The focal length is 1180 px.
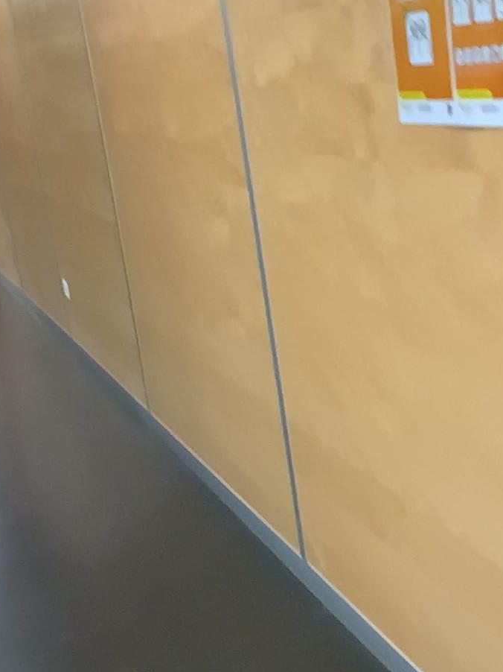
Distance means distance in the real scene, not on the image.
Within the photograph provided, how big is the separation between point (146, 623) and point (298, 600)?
15.5 inches

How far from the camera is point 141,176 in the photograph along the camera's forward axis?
3.89 meters

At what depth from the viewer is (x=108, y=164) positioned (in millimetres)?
4381

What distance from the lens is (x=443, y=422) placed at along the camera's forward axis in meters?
2.16

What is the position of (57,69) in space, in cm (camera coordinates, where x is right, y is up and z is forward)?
(-79, 109, 482)

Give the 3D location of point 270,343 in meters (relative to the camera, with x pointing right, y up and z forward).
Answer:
(0.05, -0.02, 2.98)

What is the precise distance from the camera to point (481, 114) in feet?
5.85

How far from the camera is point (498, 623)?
83.3 inches

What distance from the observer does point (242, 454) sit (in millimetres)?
3451

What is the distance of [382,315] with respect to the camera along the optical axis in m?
2.31

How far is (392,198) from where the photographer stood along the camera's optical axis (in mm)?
2153

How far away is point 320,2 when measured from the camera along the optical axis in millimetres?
2248

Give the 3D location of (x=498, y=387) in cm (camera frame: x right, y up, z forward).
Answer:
(40, -9, 193)
